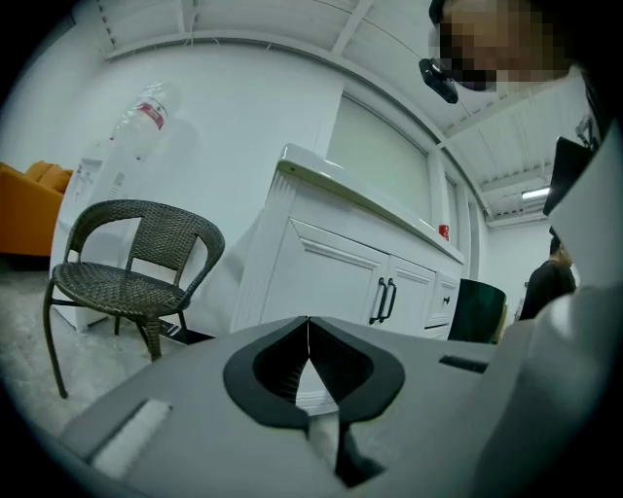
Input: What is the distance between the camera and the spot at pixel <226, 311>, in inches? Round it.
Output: 26in.
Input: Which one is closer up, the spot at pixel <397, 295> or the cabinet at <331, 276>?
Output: The cabinet at <331, 276>.
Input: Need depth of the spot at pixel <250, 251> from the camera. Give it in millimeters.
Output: 260mm.
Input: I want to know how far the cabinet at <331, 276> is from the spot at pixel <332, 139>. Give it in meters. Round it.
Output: 1.30m.
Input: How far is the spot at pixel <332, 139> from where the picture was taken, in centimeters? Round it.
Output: 113cm.
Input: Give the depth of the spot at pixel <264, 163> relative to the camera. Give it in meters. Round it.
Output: 0.79m.
